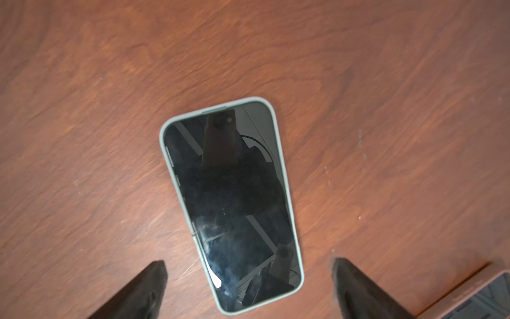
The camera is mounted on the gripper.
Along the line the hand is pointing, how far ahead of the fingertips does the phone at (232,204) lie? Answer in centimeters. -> 4.2 cm.
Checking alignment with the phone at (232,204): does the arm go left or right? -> Left.
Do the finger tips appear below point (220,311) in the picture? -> No.
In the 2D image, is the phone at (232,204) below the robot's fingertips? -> No.
